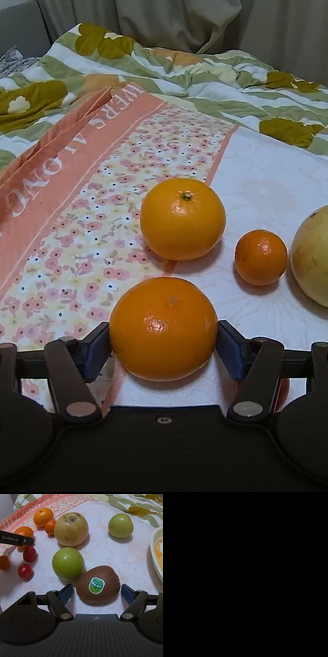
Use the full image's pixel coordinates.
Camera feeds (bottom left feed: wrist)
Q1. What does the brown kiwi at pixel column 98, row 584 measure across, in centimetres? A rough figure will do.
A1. 6 centimetres

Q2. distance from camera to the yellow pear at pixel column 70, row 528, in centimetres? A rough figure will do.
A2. 18 centimetres

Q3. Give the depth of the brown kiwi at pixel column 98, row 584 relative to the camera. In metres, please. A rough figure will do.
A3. 0.13 metres

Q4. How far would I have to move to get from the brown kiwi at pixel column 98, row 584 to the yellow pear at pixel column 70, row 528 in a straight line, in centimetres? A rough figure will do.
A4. 11 centimetres

